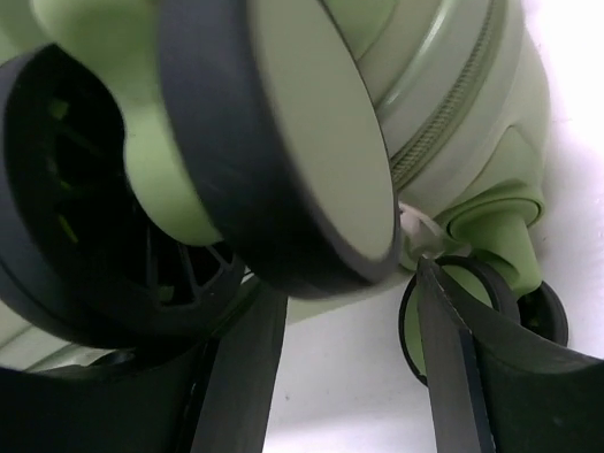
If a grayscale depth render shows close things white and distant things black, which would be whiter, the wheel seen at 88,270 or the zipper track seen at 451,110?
the wheel
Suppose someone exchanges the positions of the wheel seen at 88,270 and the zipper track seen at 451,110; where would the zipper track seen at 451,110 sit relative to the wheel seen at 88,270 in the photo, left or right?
left
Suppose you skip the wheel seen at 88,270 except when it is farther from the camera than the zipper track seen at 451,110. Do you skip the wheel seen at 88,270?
yes
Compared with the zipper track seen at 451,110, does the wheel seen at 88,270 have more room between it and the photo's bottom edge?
no
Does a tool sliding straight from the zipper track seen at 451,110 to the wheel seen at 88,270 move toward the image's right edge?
no
